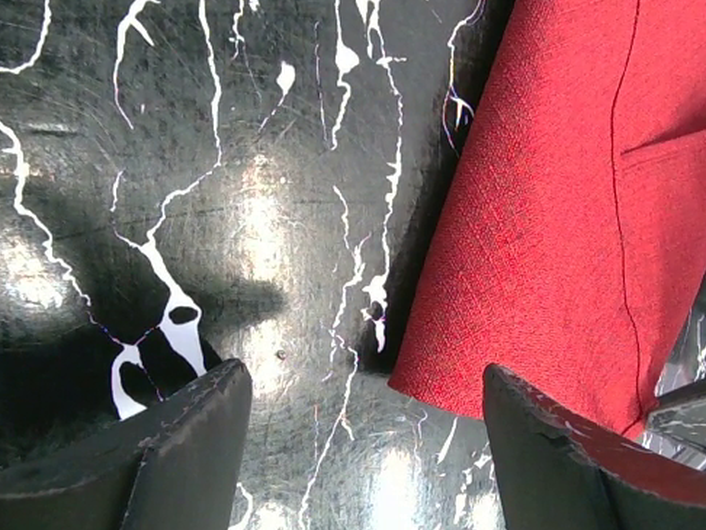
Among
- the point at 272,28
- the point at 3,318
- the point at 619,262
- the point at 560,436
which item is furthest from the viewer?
the point at 619,262

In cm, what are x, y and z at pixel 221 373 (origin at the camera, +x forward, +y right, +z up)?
(12.8, -3.0, -2.5)

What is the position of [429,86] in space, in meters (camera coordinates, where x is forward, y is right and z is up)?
(0.185, 0.025, 0.057)

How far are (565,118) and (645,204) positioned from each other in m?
0.113

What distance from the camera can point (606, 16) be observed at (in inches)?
8.63

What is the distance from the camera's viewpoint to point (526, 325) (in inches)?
8.35

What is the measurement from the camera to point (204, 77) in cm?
13.5

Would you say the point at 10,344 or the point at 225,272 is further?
the point at 225,272

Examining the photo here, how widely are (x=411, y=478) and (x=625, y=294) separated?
16.2cm

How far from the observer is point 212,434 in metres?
0.110

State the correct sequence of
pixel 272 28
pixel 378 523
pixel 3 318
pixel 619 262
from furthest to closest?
pixel 619 262
pixel 378 523
pixel 272 28
pixel 3 318

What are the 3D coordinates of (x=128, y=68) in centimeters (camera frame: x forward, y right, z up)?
(12.4, -4.7, 4.1)

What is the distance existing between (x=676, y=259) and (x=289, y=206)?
0.268 meters

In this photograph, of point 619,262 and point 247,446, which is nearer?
point 247,446

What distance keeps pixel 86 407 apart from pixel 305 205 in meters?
0.075

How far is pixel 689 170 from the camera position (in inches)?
12.39

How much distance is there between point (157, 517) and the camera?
8.1 centimetres

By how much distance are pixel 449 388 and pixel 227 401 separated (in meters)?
0.087

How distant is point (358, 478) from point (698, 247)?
0.266 meters

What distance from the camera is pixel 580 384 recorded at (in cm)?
26.8

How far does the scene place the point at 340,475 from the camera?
189mm

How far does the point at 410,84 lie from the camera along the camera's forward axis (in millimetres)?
179
